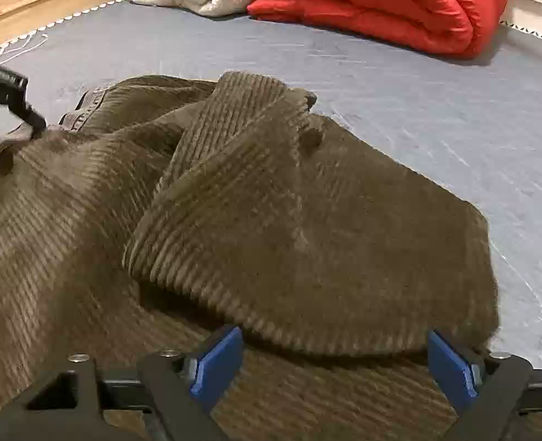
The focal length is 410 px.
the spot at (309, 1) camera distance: 85.4 cm
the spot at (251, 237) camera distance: 28.0 cm
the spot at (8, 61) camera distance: 91.1 cm
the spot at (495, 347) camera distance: 25.7 cm
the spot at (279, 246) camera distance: 28.0 cm
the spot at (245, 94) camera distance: 40.0 cm
